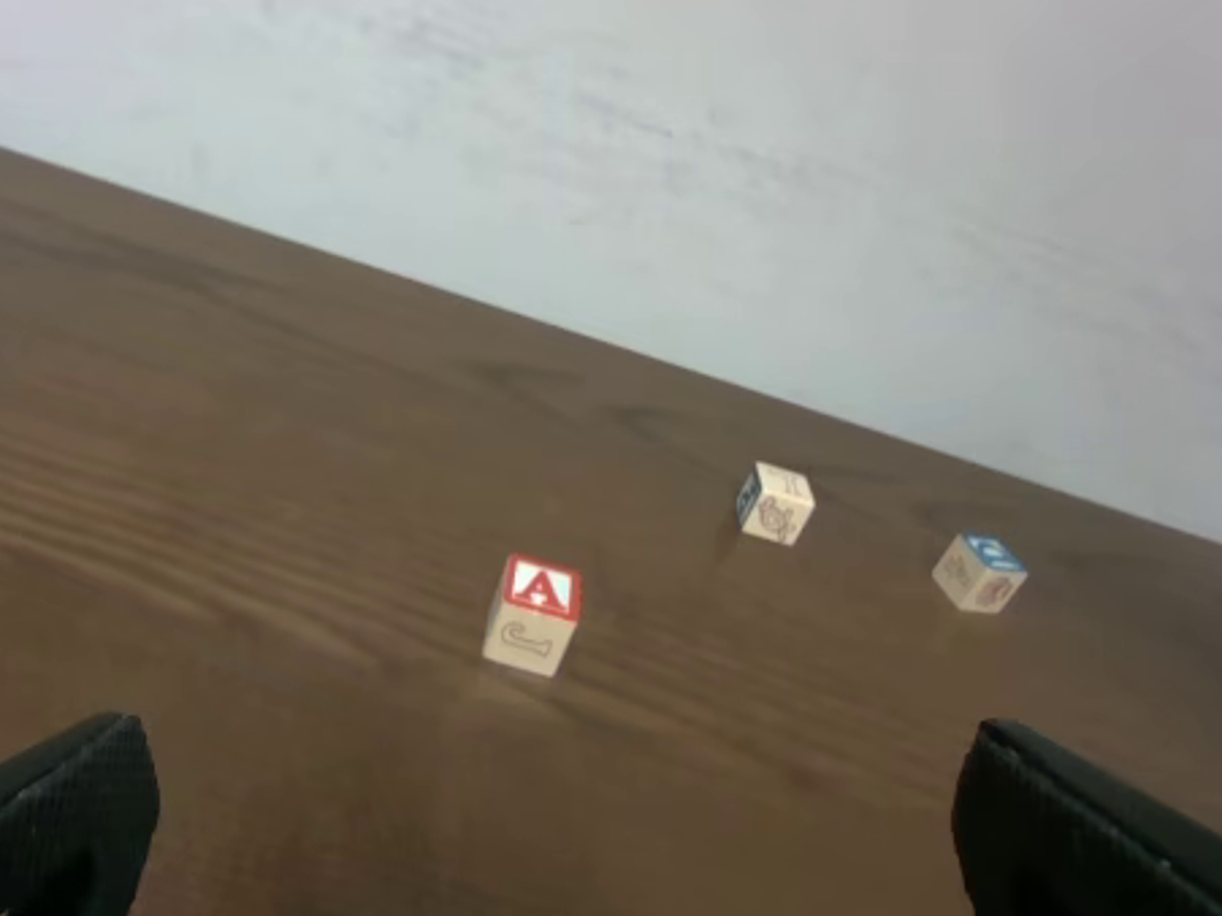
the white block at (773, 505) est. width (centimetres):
3.8
